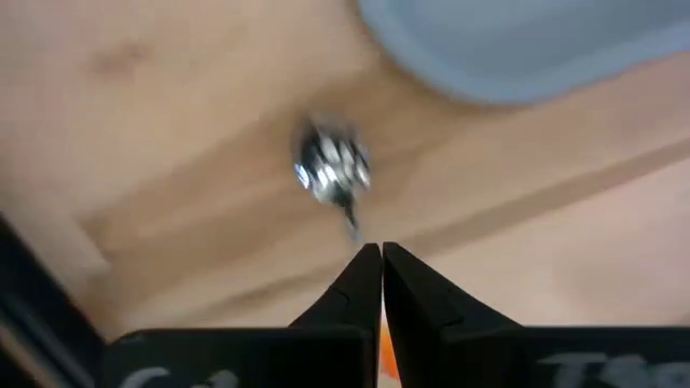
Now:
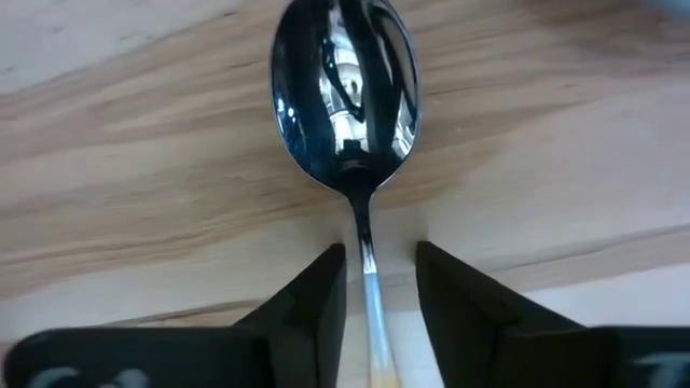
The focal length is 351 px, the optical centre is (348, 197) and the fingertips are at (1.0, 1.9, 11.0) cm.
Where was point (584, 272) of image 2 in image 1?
[479, 231]
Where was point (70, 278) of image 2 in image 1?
[184, 281]
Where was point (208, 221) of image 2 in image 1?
[262, 233]
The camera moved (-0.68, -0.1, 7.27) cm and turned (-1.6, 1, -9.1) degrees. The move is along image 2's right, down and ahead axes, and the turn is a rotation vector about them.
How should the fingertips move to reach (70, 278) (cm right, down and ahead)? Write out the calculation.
Match in image 1: (184, 281)
Lens distortion: small
With the camera's turn undone = (184, 281) rotated by (1.6, -1, 9.1) degrees = (167, 244)
Shift in x = 167 - 70 = 97 px
Pixels from centre = 167 - 348 = -181 px
Depth = (focal length · move right - pixels from centre · move ahead) / shift = (351 · (-0.68) - (-181) · 7.27) / 97 = (-238.68 - (-1315.87)) / 97 = 1077.19 / 97 = 11.1 cm
Right of the camera = (x - centre x) · depth / focal length = (70 - 348) · 11.1 / 351 = -8.8 cm
Down from the camera = (y - centre y) · depth / focal length = (278 - 197) · 11.1 / 351 = 2.6 cm
Offset = (right, down, depth) - fingertips = (-8.8, 2.6, 11.1) - (1.0, 1.9, 11.0) = (-9.8, 0.7, 0.1) cm
Would the fingertips close on that exact spot? no
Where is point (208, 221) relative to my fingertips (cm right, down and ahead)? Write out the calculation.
Match in image 1: (262, 233)
Lens distortion: small
With the camera's turn undone = (262, 233) rotated by (1.6, -1, 9.1) degrees = (252, 209)
Shift in x = 252 - 208 = 44 px
Pixels from centre = 252 - 348 = -96 px
Depth = (focal length · move right - pixels from centre · move ahead) / shift = (351 · (-0.68) - (-96) · 7.27) / 44 = (-238.68 - (-697.92)) / 44 = 459.24 / 44 = 10.4 cm
Right of the camera = (x - centre x) · depth / focal length = (208 - 348) · 10.4 / 351 = -4.1 cm
Down from the camera = (y - centre y) · depth / focal length = (221 - 197) · 10.4 / 351 = 0.7 cm
Offset = (right, down, depth) - fingertips = (-4.1, 0.7, 10.4) - (1.0, 1.9, 11.0) = (-5.1, -1.2, -0.6) cm
Would the fingertips close on that exact spot? no
